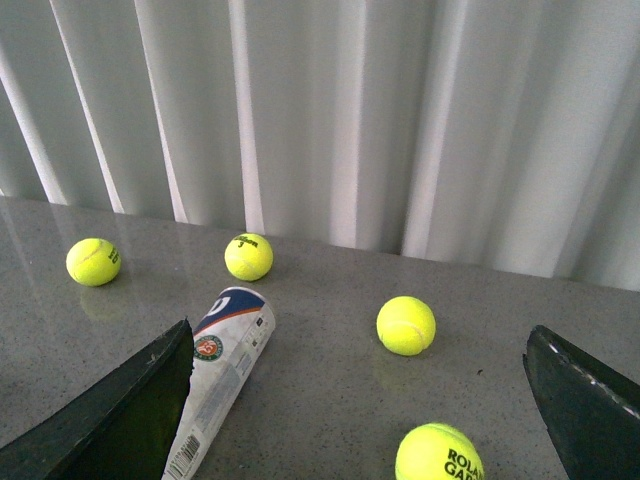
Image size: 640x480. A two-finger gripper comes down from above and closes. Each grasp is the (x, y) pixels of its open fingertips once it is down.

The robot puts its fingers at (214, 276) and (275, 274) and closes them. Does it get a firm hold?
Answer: No

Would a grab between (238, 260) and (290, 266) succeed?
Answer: No

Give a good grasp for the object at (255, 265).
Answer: [[220, 257], [277, 260]]

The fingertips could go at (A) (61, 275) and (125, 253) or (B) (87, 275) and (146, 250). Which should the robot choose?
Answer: A

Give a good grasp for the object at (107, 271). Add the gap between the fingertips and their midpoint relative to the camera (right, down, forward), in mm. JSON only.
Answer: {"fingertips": [[67, 278], [119, 248]], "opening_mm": 87, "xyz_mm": [-322, 26, 565]}

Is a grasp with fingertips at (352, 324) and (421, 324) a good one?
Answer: No

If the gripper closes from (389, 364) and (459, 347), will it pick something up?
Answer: No

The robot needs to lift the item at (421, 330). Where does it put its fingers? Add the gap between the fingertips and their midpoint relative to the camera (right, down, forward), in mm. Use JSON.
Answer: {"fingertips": [[374, 337], [440, 323]], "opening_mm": 86, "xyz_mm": [102, 100, 463]}

